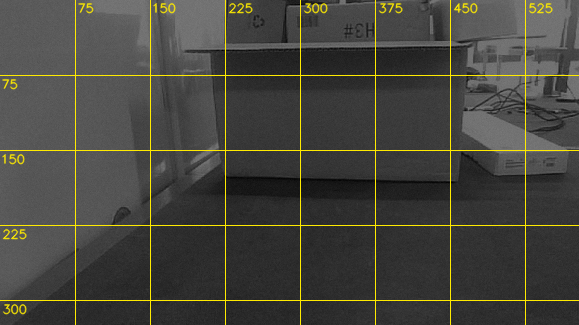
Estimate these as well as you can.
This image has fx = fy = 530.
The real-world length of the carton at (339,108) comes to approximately 442 millimetres.
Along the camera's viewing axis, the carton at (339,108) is 948 millimetres out.
